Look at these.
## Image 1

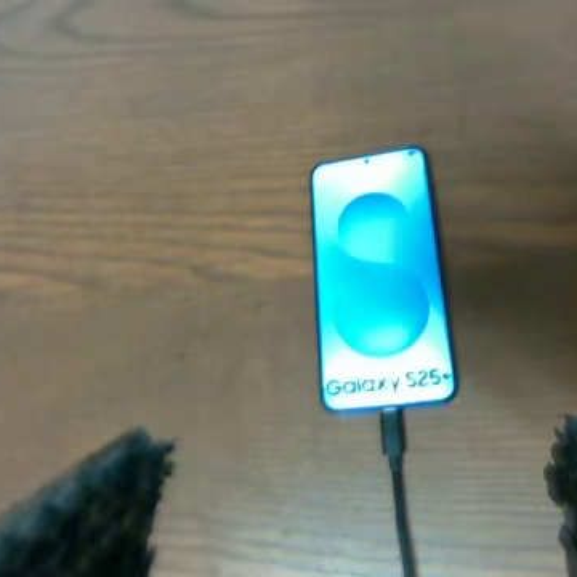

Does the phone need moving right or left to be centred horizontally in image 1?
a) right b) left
b
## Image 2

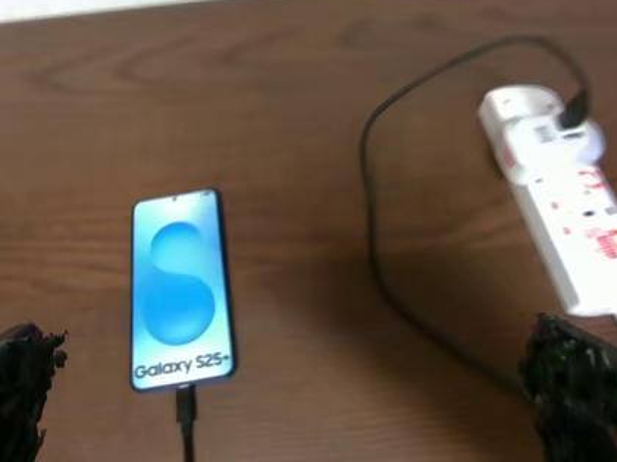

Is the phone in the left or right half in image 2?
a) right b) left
b
